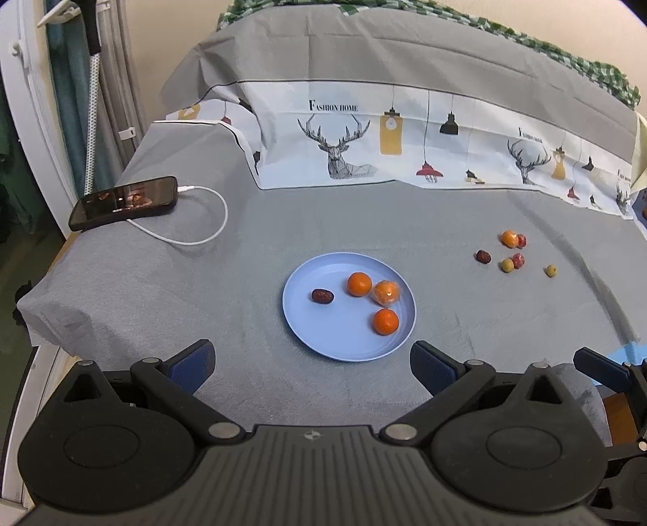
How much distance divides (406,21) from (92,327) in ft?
2.88

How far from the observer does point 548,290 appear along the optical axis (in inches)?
18.62

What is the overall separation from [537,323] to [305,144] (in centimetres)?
64.9

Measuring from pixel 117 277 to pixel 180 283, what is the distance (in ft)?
0.25

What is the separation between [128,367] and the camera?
24.9cm

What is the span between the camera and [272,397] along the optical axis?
34.3 centimetres

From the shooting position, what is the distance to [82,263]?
273mm

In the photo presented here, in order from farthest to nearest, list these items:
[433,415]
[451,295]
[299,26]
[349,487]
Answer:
1. [299,26]
2. [451,295]
3. [433,415]
4. [349,487]

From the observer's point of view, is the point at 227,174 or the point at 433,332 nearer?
the point at 433,332

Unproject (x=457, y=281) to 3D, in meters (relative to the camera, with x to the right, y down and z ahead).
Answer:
(0.251, 0.020, 0.490)

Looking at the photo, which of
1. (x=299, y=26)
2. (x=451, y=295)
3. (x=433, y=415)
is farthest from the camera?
(x=299, y=26)

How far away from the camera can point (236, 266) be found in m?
0.45

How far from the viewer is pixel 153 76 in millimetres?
760

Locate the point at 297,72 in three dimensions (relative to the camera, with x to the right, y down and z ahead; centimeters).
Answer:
(-4.4, -48.4, 62.3)

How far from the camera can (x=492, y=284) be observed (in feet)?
1.59

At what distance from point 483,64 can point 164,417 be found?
921mm

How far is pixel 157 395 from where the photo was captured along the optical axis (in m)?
0.07

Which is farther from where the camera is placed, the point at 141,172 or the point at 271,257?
the point at 271,257

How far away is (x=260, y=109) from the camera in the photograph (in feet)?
2.10

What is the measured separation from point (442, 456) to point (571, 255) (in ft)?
2.51

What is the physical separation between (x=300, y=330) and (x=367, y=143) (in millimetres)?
543

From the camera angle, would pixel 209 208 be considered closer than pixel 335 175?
Yes

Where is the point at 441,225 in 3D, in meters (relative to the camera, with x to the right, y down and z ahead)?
(0.266, -0.092, 0.589)
